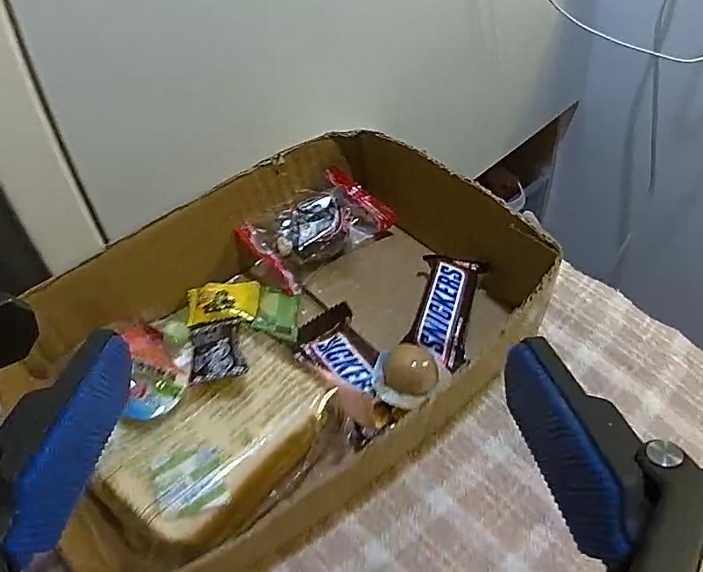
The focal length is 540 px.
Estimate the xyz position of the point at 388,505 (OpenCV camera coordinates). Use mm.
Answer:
(18, 104, 239)

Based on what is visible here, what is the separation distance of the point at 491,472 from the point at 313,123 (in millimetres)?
267

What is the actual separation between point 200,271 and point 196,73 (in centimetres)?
11.9

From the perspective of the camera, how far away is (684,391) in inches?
10.09

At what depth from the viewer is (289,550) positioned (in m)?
0.23

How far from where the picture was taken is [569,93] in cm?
64.4

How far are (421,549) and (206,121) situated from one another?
0.27 meters

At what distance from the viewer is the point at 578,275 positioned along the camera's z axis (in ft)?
1.04

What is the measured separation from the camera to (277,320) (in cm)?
29.2

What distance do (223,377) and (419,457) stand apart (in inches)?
3.99

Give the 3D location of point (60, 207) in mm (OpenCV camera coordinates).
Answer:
(-164, -40, 272)

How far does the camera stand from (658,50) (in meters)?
0.54

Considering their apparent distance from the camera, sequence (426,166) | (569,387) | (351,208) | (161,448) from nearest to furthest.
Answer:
(569,387) → (161,448) → (426,166) → (351,208)

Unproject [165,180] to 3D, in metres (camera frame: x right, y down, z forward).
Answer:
(-0.117, -0.065, 0.320)

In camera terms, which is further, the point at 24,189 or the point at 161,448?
the point at 24,189

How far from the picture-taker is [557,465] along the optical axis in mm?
91

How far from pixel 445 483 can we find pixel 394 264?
0.463 feet

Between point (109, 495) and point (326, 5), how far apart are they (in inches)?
12.42

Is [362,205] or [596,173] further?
[596,173]

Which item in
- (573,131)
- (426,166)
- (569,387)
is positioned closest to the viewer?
(569,387)

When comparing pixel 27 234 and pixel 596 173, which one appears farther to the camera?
pixel 596 173

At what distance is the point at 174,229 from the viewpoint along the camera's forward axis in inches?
11.50

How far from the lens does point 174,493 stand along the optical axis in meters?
0.20
